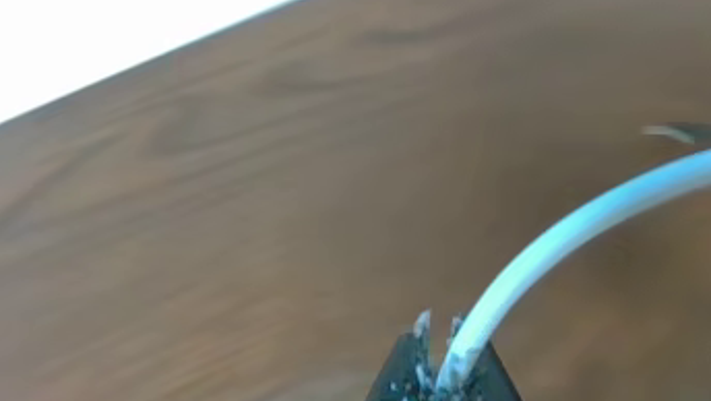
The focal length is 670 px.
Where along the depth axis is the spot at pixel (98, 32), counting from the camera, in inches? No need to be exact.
Around 20in.
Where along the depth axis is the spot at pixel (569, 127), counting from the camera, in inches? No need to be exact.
Around 16in.
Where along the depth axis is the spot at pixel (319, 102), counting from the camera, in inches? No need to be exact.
Around 19in.
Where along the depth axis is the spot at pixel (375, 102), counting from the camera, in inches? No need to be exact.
Around 18in.
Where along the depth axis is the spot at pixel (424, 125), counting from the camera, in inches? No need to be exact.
Around 17in.
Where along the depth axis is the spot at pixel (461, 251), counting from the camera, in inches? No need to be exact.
Around 15in.
